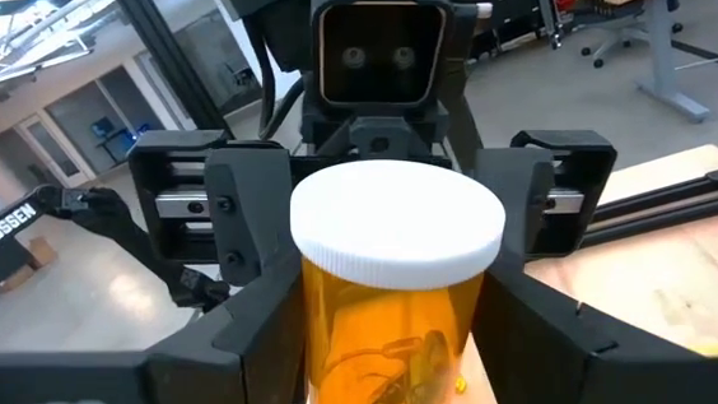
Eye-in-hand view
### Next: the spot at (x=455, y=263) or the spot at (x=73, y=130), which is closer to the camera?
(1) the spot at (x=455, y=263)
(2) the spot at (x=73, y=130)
(1)

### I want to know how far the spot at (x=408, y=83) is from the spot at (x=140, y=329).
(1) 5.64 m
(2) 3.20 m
(2)

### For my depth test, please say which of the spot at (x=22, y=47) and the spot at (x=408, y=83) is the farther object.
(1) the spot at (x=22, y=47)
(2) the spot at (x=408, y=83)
(1)

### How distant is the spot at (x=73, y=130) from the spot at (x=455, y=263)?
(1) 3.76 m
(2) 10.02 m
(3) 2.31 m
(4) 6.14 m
(4)

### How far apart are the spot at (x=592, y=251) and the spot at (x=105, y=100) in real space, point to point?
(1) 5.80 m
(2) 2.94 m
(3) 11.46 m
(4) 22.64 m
(1)

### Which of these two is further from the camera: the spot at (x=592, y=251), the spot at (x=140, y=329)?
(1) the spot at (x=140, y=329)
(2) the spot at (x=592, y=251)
(1)

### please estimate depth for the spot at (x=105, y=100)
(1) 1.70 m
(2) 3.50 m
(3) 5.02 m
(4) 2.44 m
(3)

